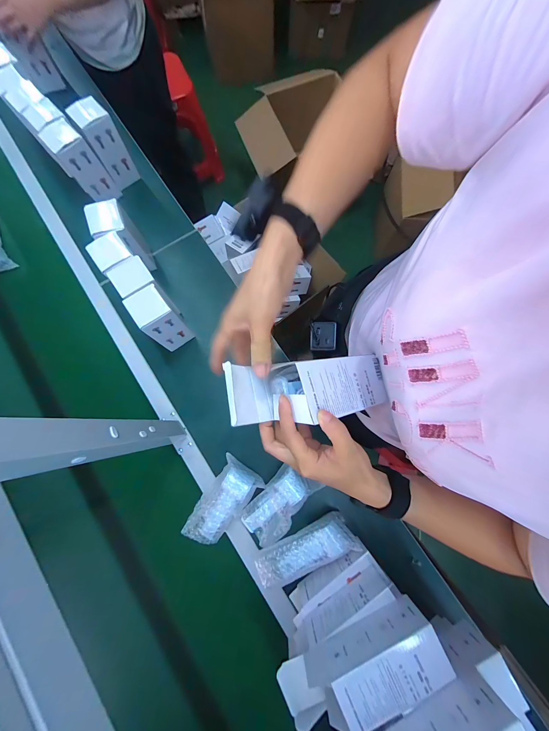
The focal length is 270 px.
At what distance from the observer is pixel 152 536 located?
2.395 feet

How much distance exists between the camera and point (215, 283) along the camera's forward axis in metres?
0.77

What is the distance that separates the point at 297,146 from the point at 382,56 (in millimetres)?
1524

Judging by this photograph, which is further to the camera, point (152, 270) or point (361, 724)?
point (152, 270)

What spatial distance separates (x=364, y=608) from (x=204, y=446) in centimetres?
42.6

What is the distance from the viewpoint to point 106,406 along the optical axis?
2.203 ft

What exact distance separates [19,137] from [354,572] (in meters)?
1.40

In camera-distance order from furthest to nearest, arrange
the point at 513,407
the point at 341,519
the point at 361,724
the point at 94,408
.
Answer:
the point at 94,408
the point at 341,519
the point at 361,724
the point at 513,407

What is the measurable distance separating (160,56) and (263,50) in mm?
1377

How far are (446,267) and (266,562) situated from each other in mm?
584

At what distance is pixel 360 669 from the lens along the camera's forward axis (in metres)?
0.36

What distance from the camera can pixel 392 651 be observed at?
36.8 centimetres

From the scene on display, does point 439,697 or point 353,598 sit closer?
point 439,697

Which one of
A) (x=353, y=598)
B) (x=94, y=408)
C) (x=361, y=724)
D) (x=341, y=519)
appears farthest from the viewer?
(x=94, y=408)

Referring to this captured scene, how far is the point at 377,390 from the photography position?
367 mm

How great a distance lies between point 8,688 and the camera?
151 mm

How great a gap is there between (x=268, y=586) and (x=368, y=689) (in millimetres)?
216

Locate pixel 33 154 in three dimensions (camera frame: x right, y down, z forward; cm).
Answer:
(-68.9, -60.3, 77.0)

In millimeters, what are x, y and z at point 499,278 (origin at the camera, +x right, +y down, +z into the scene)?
(145, -56, 175)

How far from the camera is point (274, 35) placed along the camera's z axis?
1661 mm

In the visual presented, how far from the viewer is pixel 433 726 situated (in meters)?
0.32

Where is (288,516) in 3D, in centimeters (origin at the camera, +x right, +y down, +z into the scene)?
(2.9, 31.5, 55.6)

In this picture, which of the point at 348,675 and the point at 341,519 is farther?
the point at 341,519
